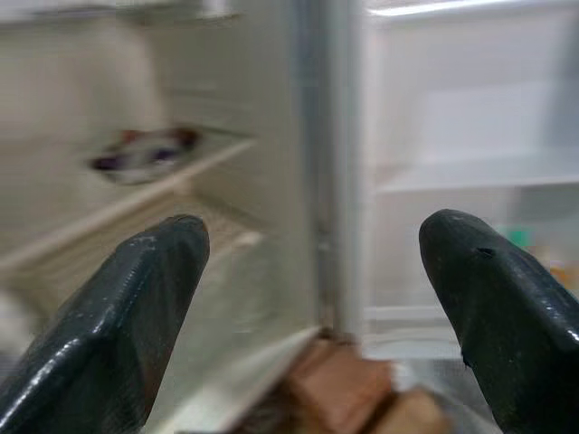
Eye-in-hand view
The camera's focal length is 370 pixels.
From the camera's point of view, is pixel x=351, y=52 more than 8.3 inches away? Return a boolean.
true
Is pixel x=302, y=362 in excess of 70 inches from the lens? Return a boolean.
false
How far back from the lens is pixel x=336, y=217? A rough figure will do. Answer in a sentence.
In this image, the depth of pixel x=336, y=217 is roughly 22 inches.
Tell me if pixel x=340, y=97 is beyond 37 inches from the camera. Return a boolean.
false
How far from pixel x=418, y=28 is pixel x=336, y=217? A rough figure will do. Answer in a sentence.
Between pixel x=336, y=217 and pixel x=418, y=28, the distance is 11 inches.
